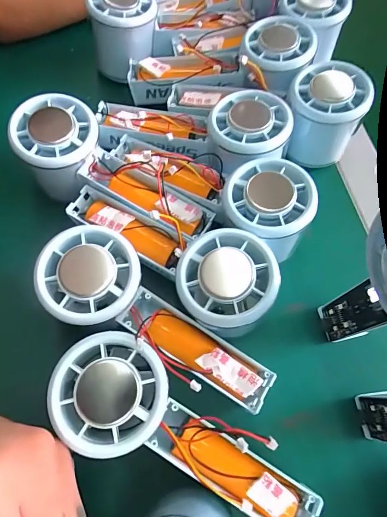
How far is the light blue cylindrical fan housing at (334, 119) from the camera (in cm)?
25.8
